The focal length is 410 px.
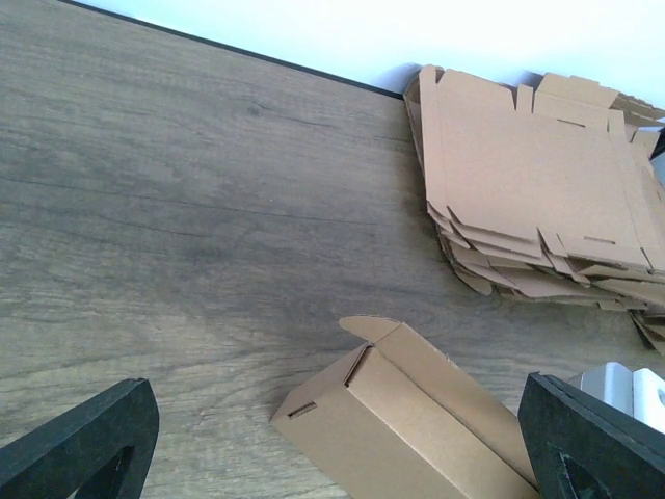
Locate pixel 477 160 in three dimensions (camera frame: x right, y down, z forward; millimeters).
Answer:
(179, -118, 517)

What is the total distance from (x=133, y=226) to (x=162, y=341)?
0.103m

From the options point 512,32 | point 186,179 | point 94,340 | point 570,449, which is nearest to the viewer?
point 570,449

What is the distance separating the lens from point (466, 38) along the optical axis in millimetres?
539

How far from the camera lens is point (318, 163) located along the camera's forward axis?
45.8cm

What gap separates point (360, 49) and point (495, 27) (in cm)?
17.8

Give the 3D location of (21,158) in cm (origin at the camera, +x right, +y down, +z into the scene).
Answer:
(-25.8, -7.7, 32.9)

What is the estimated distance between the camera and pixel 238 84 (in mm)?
468

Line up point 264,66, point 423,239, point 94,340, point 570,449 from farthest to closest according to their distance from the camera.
point 264,66 → point 423,239 → point 94,340 → point 570,449

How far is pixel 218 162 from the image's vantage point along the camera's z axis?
405 millimetres

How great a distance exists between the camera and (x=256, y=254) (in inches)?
14.70

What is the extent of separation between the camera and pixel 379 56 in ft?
1.805

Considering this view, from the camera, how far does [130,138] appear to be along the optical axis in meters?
0.378

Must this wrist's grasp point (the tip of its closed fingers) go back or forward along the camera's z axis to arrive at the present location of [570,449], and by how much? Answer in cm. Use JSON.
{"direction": "back", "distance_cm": 1.8}

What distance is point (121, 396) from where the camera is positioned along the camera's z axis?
82 mm

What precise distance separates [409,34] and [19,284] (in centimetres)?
50.4

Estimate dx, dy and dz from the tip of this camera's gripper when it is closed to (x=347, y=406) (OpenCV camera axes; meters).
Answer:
(0.005, 0.048, 0.122)

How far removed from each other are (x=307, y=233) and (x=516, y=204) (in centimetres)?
27.8

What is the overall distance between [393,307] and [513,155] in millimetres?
292

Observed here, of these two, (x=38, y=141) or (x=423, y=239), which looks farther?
(x=423, y=239)

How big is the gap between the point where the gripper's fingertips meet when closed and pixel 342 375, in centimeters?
13.0

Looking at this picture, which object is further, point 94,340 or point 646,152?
point 646,152

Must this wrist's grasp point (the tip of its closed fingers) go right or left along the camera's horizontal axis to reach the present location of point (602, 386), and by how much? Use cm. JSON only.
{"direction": "right", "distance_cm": 10.2}

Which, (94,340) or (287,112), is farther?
(287,112)

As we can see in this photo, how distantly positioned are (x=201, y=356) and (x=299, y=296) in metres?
0.100

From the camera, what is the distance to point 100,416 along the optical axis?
0.244 feet

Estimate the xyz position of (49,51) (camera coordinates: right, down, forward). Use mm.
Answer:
(-277, -194, 388)
